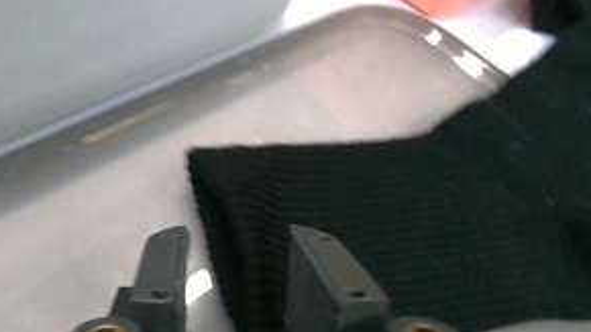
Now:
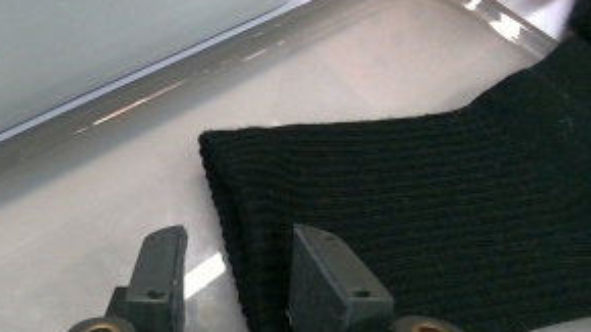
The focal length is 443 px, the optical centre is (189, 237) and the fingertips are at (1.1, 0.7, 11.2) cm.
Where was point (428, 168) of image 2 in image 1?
[394, 186]
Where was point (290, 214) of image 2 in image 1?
[272, 224]
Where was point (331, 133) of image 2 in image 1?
[306, 152]
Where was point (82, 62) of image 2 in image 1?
[75, 83]
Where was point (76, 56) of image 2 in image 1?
[69, 78]
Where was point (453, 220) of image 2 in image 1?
[414, 234]
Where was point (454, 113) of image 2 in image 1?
[418, 138]
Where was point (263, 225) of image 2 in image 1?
[252, 230]
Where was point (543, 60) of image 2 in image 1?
[497, 93]
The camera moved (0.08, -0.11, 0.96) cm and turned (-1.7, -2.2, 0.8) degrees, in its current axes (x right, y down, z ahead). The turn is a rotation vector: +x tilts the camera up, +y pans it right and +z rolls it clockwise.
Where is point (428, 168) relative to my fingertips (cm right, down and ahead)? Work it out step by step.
Match in image 1: (394, 186)
Lens distortion: small, but there's too little parallax to triangulate reliably
Depth by eye ~ 12.6 cm
Right of the camera = (x - centre x) * depth / focal length = (428 - 189) * 12.6 / 443 = 6.8 cm
Down from the camera = (y - centre y) * depth / focal length = (168 - 237) * 12.6 / 443 = -2.0 cm
Offset = (right, down, depth) - fingertips = (6.8, -2.0, 12.6) - (1.1, 0.7, 11.2) = (5.7, -2.7, 1.4) cm
Between the fingers? no
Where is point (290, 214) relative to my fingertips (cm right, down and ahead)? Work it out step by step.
Match in image 1: (272, 224)
Lens distortion: small
With the camera's turn undone = (272, 224) rotated by (1.7, 2.2, -0.8) degrees = (290, 209)
Parallax in y = 209 - 214 = -5 px, too small to triangulate
Depth by eye ~ 10.9 cm
Right of the camera = (x - centre x) * depth / focal length = (290 - 189) * 10.9 / 443 = 2.5 cm
Down from the camera = (y - centre y) * depth / focal length = (214 - 237) * 10.9 / 443 = -0.6 cm
Offset = (right, down, depth) - fingertips = (2.5, -0.6, 10.9) - (1.1, 0.7, 11.2) = (1.4, -1.3, -0.3) cm
Between the fingers? maybe
